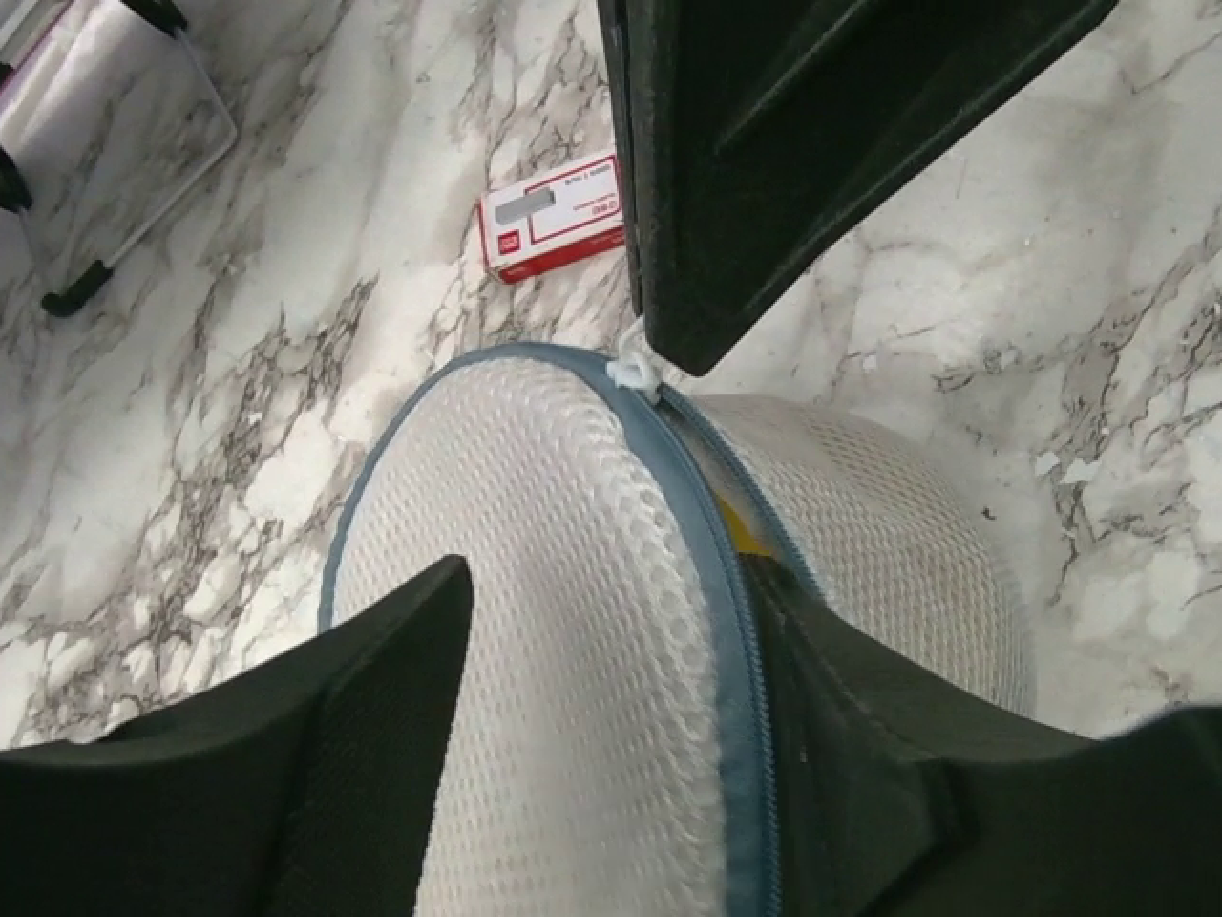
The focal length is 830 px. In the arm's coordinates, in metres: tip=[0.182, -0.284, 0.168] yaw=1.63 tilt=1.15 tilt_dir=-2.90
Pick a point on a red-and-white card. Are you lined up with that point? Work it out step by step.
Red-and-white card: at (558, 218)
Where the gripper would land, going straight down: (599, 572)
Error right in the picture ≈ -0.081 m
Error up in the picture ≈ 0.162 m
Picture right, in the arm's axes = (cos(yaw), sin(yaw)) = (cos(1.63), sin(1.63)) = (-0.059, 0.998)
Picture up, in the arm's axes = (-sin(yaw), cos(yaw)) = (-0.998, -0.059)
Move = error right × picture right + error up × picture up = -0.081 × (-0.059, 0.998) + 0.162 × (-0.998, -0.059) = (-0.157, -0.090) m
New position = tip + move = (0.182, -0.284) + (-0.157, -0.090) = (0.025, -0.374) m
Length of the move = √((-0.157)² + (-0.090)²) = 0.181 m
Lined up (within 0.02 m)? 0.181 ≥ 0.02, so no
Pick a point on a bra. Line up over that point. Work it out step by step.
Bra: at (749, 547)
Where the gripper would land, going straight down: (599, 572)
Error right in the picture ≈ 0.029 m
Error up in the picture ≈ 0.001 m
Picture right, in the arm's axes = (cos(yaw), sin(yaw)) = (cos(1.63), sin(1.63)) = (-0.059, 0.998)
Picture up, in the arm's axes = (-sin(yaw), cos(yaw)) = (-0.998, -0.059)
Move = error right × picture right + error up × picture up = 0.029 × (-0.059, 0.998) + 0.001 × (-0.998, -0.059) = (-0.003, 0.029) m
New position = tip + move = (0.182, -0.284) + (-0.003, 0.029) = (0.179, -0.255) m
Length of the move = √((-0.003)² + 0.029²) = 0.029 m
Lined up before moving (within 0.02 m)? 0.029 ≥ 0.02, so no
